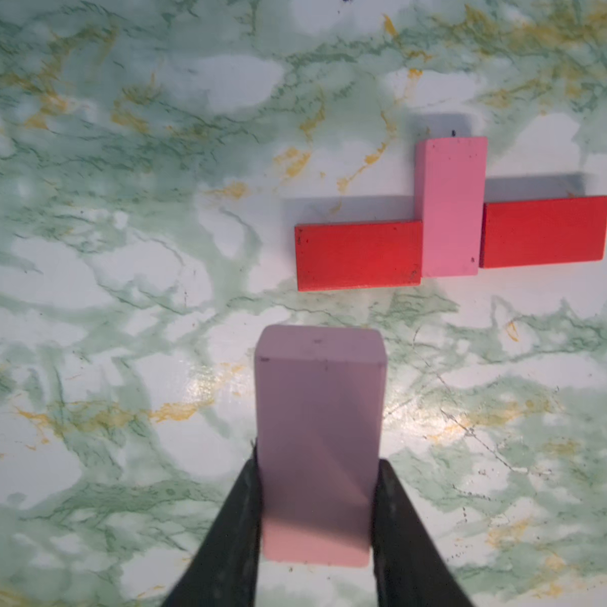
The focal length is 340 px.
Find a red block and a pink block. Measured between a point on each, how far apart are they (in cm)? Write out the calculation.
Red block: pixel (347, 256), depth: about 16.7 cm
Pink block: pixel (452, 159), depth: about 15.7 cm
Difference across the image: about 6.2 cm
Depth difference = 16.7 - 15.7 = 1.0 cm
Straight-line distance = sqrt(difference across the image^2 + depth difference^2) = sqrt(6.2^2 + 1.0^2) = 6.3 cm
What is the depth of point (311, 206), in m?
0.17
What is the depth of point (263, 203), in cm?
16.9
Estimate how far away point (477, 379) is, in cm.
19.9
